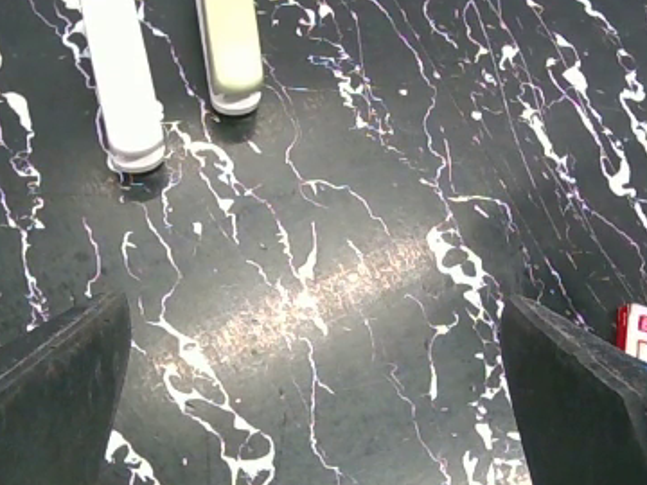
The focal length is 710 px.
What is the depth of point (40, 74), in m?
0.40
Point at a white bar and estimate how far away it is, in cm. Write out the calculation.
Pixel: (130, 108)
Endpoints: (95, 74), (148, 64)
Span in the image = √((148 − 95)² + (74 − 64)²) = 54 px
Physical span ≈ 2.8 cm
Distance = focal length × physical span ÷ span in the image = 710 × 2.8 ÷ 54 = 36.8 cm
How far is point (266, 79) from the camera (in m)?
0.43
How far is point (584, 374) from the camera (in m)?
0.10
